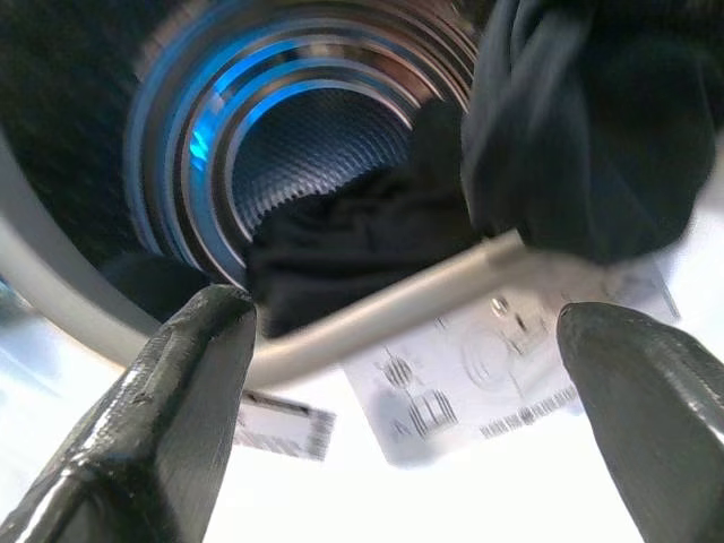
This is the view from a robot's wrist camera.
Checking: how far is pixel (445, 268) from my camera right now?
around 21.0 cm
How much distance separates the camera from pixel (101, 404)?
around 6.0 cm
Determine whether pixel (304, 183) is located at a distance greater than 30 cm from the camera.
yes
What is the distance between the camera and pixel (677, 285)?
around 21.7 cm
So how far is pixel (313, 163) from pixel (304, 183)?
around 3.7 cm
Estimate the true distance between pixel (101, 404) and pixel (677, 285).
around 24.2 cm
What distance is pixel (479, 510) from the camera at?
around 18.6 cm
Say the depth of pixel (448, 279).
around 20.9 cm
